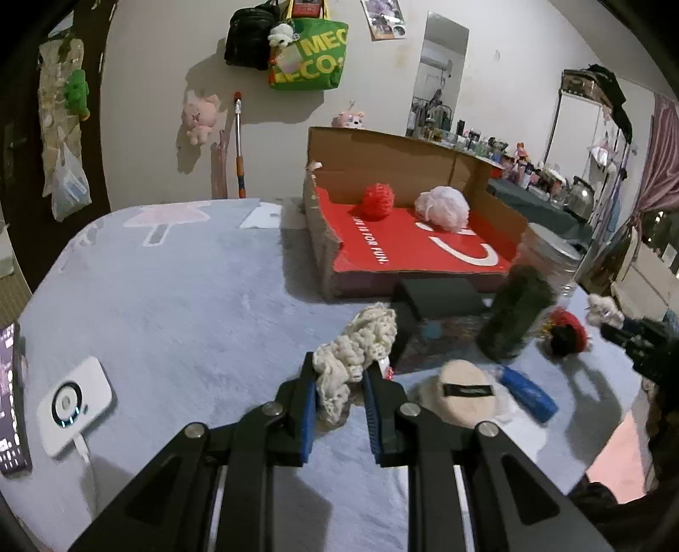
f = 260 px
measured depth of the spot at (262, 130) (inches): 42.6
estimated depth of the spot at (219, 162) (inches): 44.1
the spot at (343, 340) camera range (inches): 4.4
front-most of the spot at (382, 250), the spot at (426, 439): spot at (426, 439)
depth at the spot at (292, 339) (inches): 8.2
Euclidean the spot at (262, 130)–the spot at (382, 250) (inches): 45.8
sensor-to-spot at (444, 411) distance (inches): 5.8
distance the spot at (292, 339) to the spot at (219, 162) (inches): 51.2
